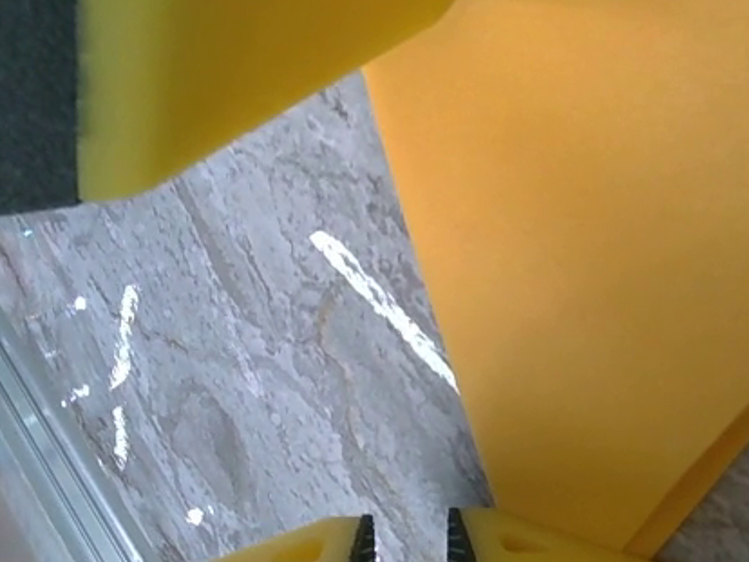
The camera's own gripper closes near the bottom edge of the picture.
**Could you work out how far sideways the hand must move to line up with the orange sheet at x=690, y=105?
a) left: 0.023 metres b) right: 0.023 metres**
b

